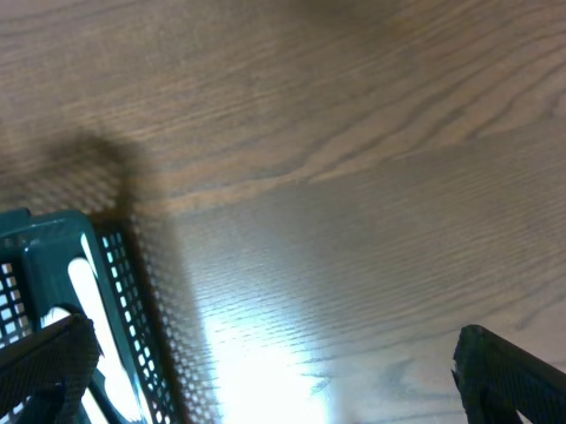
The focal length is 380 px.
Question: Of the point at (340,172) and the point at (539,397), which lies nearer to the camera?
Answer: the point at (539,397)

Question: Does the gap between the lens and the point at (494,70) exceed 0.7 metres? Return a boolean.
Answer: false

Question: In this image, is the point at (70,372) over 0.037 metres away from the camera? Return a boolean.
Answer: true

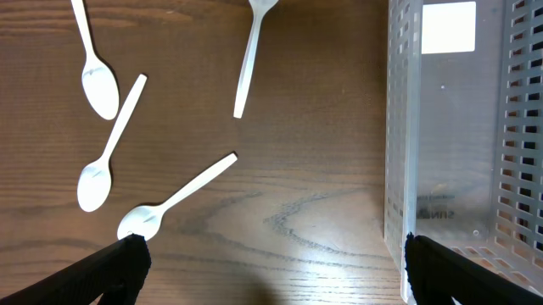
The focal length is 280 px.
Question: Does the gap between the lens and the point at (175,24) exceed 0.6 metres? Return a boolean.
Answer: false

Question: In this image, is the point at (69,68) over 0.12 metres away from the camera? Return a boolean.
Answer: true

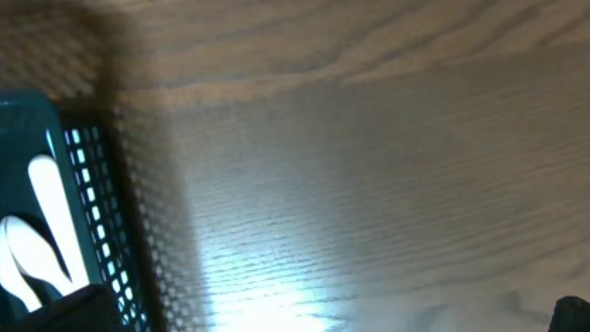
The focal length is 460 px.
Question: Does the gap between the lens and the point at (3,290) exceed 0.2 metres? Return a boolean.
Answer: true

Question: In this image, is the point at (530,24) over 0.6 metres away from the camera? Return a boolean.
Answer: false

